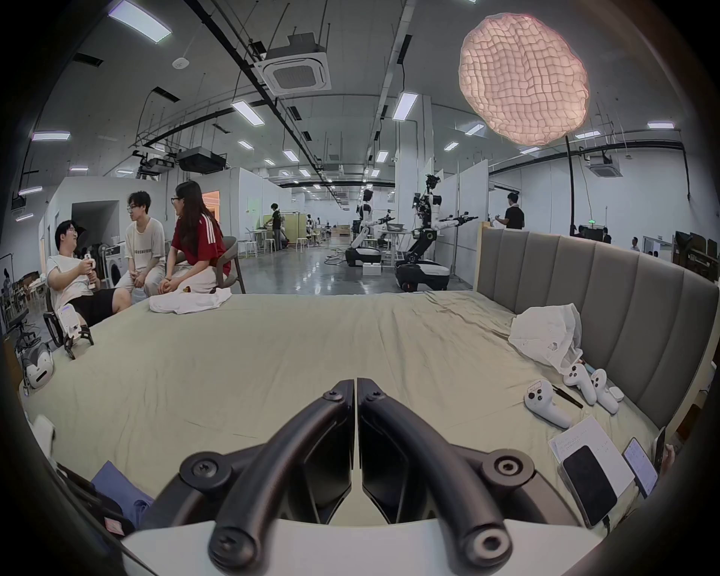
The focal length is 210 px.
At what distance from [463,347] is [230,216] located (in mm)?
7246

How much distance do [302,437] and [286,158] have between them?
8.34 meters

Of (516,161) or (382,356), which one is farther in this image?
(516,161)

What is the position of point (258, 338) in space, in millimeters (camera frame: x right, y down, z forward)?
(-306, 151, 584)

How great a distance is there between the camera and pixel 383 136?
5.64 m

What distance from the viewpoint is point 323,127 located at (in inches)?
224.67

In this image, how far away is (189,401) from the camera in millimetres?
305

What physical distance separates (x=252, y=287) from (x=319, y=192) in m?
5.14

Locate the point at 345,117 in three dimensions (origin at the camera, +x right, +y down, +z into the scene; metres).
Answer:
(-0.454, -5.321, 5.258)

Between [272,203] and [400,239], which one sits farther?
[272,203]

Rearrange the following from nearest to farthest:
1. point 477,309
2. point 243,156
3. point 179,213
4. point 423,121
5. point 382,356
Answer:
point 382,356 → point 477,309 → point 179,213 → point 423,121 → point 243,156

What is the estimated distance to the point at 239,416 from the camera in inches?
11.98

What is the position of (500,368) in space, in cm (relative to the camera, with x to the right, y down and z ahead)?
(35.3, 20.1, 43.9)

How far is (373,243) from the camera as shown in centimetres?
441.6

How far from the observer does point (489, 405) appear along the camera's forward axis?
33.6 centimetres

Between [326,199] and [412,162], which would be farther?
[326,199]

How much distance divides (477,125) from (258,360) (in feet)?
26.96

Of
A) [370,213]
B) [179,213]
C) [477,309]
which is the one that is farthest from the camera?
[370,213]

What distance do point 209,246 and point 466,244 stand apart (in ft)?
10.17

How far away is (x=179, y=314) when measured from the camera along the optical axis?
699 millimetres

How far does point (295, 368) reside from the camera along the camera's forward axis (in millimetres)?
466

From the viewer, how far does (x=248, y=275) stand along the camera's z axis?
366.0cm

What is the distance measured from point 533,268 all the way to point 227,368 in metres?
1.03
